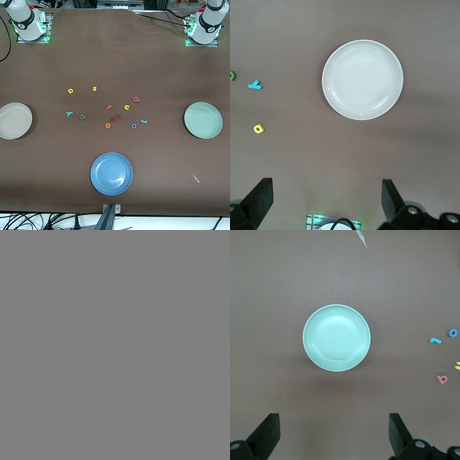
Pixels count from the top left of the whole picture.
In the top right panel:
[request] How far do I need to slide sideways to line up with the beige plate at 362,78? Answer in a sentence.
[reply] It's 6.7 cm to the right.
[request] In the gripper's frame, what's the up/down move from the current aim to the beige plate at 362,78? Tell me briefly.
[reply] Estimate: 11.7 cm up.
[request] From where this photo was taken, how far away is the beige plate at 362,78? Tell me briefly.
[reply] 47.2 cm, roughly.
